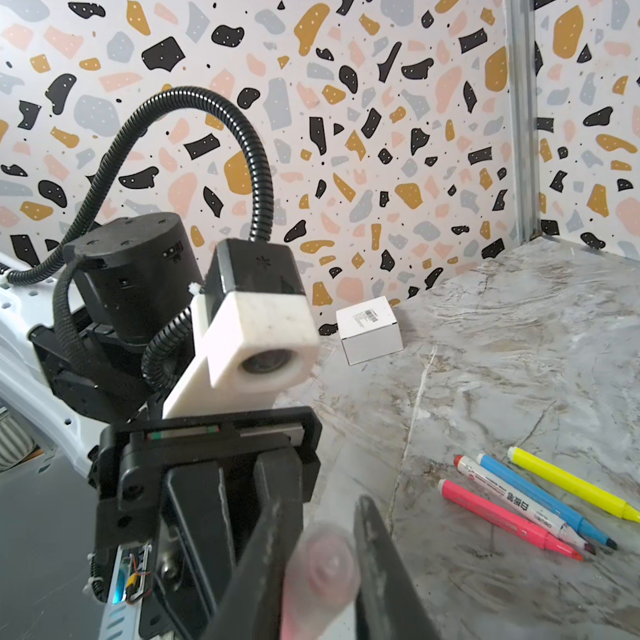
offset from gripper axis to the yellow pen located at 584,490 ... right 237 millimeters, then down 202 millimeters
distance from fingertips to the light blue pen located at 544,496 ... 338 millimeters
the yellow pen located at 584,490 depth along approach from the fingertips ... 171 millimeters
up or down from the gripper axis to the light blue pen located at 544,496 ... down
